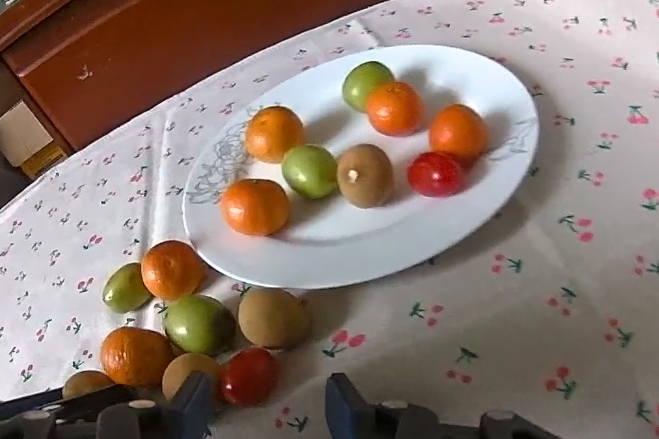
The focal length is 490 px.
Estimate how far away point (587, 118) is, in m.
0.21
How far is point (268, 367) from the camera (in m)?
0.19
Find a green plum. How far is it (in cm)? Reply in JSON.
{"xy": [371, 74], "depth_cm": 26.2}
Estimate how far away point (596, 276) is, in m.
0.16
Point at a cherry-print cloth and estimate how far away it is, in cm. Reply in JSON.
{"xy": [620, 309], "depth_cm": 14.3}
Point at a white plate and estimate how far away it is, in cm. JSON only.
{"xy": [331, 244], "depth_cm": 22.1}
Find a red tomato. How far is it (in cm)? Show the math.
Location: (248, 376)
Edge pixels: (248, 348), (248, 406)
Apparent span = 406 - 348 = 58 px
Real span ~ 2.3 cm
Depth = focal length * real span / apparent span = 490 * 2.3 / 58 = 19.4 cm
